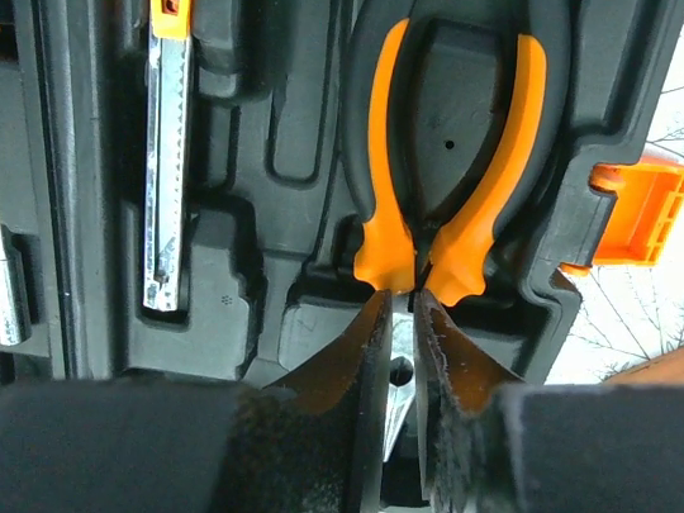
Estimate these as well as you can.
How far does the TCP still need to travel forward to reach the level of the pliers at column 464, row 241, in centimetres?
1.0cm.
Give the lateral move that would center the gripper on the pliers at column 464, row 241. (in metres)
Right by 0.018m.
